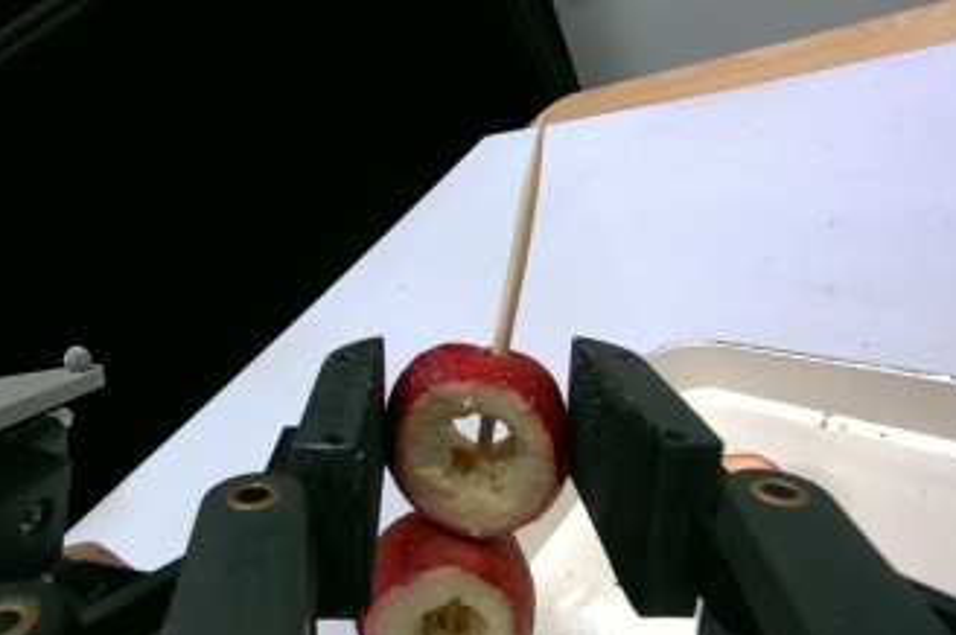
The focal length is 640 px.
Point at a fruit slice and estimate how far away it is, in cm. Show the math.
Pixel: (482, 493)
Endpoints: (394, 439), (563, 439)
Apparent size = 563 - 394 = 169 px
True size ~ 2.4 cm
Depth = focal length * true size / apparent size = 640 * 2.4 / 169 = 9.1 cm
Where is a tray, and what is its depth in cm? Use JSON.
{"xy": [916, 444], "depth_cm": 17.4}
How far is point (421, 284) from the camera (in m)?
0.445
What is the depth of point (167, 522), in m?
0.393
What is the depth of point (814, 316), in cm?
22.9
